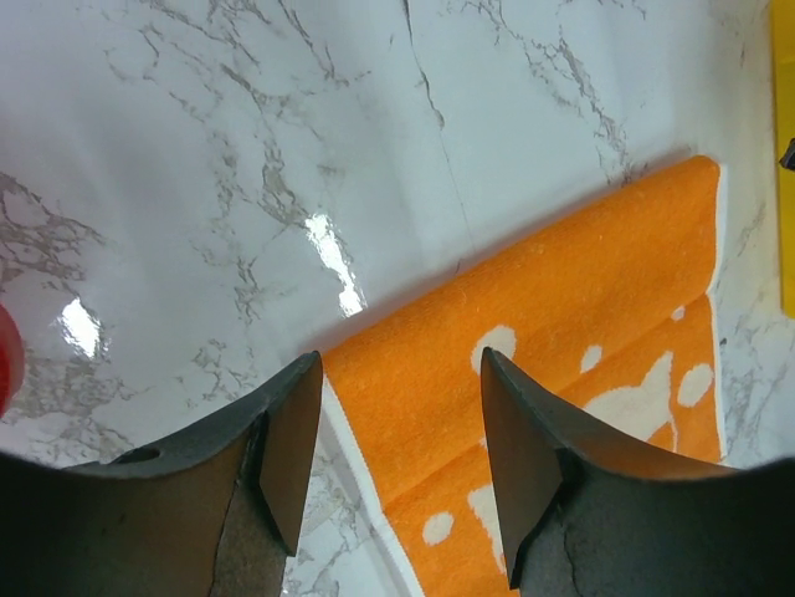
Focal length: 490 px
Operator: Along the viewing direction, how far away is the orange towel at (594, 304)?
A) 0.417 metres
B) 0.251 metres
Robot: B
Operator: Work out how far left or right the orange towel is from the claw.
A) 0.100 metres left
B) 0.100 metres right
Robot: B
